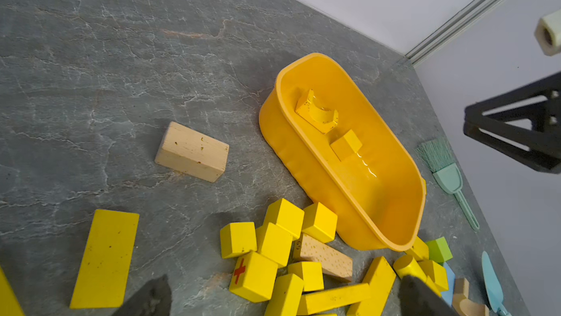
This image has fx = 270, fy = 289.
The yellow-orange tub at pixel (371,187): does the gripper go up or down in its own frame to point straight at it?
down

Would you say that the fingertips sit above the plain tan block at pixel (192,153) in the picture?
no

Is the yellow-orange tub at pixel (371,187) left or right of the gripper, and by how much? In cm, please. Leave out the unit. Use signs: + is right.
+14.5

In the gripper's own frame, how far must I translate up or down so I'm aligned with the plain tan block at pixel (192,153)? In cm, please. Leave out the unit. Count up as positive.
-3.3

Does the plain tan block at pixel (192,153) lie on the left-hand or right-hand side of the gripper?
left

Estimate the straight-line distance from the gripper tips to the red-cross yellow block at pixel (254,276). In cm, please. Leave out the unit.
14.8

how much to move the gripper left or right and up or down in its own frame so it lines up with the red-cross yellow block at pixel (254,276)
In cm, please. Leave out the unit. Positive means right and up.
[-2.0, -11.2]

